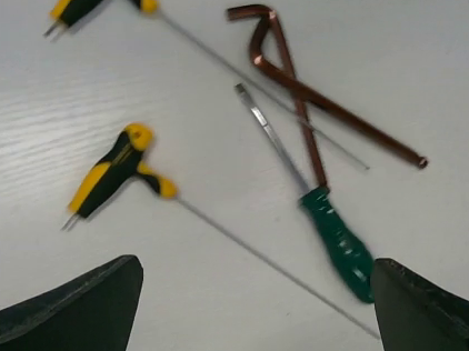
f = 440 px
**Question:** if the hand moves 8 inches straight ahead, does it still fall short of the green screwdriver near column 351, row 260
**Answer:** no

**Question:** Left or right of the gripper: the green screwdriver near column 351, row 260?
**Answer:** With respect to the fingers, the green screwdriver near column 351, row 260 is located on the right.

